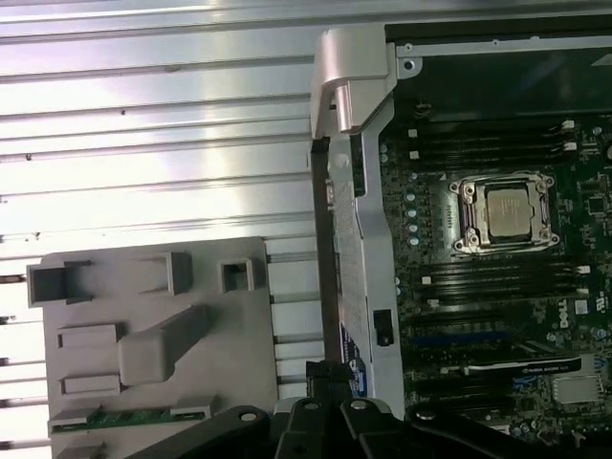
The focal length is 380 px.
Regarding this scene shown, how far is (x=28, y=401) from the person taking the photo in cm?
36.4

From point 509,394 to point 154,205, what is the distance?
1.265 ft

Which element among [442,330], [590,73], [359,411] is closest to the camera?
[359,411]

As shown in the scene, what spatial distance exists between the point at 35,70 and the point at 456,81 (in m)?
0.396

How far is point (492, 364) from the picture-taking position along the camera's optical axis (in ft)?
0.937

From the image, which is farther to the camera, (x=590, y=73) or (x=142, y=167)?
(x=142, y=167)

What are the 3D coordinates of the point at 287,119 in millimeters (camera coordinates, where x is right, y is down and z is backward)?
(-17, -116, -378)

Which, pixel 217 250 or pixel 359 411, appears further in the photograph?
pixel 217 250

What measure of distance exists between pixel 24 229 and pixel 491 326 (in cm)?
46.3

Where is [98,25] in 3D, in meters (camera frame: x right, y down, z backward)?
(-0.208, -0.211, -0.377)

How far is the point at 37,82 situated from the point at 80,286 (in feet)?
0.686

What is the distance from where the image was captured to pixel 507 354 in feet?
0.983

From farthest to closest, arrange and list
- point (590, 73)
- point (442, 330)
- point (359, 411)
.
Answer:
point (442, 330) > point (590, 73) > point (359, 411)

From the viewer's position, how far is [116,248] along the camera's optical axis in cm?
36.6

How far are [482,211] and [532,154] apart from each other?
76 mm

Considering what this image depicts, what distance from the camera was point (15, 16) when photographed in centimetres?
37.7

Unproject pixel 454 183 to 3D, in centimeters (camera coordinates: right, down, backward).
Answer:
(14.3, -4.9, -35.9)

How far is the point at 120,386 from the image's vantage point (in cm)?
35.0

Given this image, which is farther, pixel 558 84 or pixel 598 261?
pixel 598 261

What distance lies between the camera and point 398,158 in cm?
35.9

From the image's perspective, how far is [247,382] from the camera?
0.362 metres

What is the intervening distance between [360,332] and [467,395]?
190mm

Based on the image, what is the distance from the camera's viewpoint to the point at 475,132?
360 millimetres
